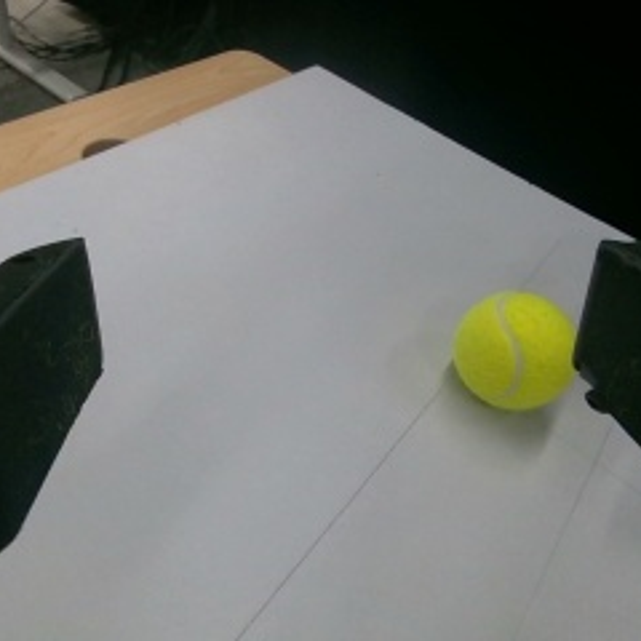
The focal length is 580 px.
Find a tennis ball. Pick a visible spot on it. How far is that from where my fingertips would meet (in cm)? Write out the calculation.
Where the fingertips would meet: pixel (326, 295), depth ≈ 10.8 cm
Tennis ball: pixel (516, 332), depth ≈ 30.2 cm
Forward = object depth - fingertip depth = 30.2 - 10.8 = 19.4 cm
Right of the fingertips ≈ 10.8 cm
Down from the fingertips ≈ 1.1 cm
Distance = √(forward² + right² + down²) = √(19.4² + 10.8² + 1.1²) = 22.2 cm
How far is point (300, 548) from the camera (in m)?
0.263
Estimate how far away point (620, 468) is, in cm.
33.1
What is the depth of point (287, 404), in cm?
31.5
